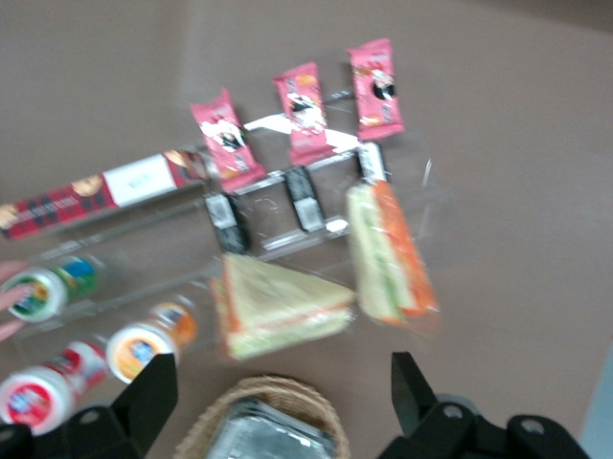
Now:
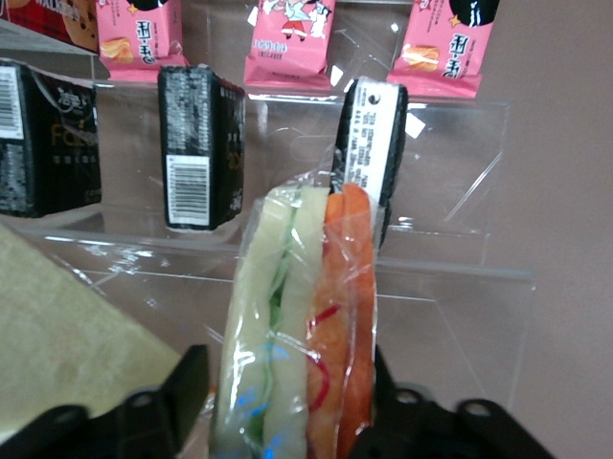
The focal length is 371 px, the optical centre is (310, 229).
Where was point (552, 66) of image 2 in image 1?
[431, 95]
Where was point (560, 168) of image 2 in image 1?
[459, 140]
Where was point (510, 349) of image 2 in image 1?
[482, 243]
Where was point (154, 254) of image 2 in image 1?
hidden
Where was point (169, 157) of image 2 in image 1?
[296, 203]
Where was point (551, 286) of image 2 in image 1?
[485, 200]
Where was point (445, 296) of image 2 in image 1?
[434, 229]
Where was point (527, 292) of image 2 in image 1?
[474, 208]
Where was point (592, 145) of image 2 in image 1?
[469, 123]
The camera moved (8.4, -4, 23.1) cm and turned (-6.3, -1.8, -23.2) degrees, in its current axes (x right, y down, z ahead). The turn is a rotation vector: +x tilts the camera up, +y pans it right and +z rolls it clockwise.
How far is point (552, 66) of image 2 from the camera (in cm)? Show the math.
Same point in image 1: (431, 95)
Lens distortion: small
Corrected for the turn = (431, 95) rotated by (6.3, 1.8, 23.2) degrees = (503, 111)
Disparity in x = 503 - 552 = -49 px
Pixels from centre = 503 - 310 = 193 px
Depth = (focal length * move right - pixels from centre * move ahead) / disparity = (371 * 8.4 - 193 * 23.1) / (-49) = (3116.4 - 4458.3) / (-49) = -1341.9 / (-49) = 27.4 cm
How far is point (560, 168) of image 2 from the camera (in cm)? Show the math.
Same point in image 1: (459, 140)
Lens distortion: small
Corrected for the turn = (459, 140) rotated by (6.3, 1.8, 23.2) degrees = (509, 167)
Disparity in x = 509 - 560 = -51 px
Pixels from centre = 509 - 310 = 199 px
Depth = (focal length * move right - pixels from centre * move ahead) / disparity = (371 * 8.4 - 199 * 23.1) / (-51) = (3116.4 - 4596.9) / (-51) = -1480.5 / (-51) = 29.0 cm
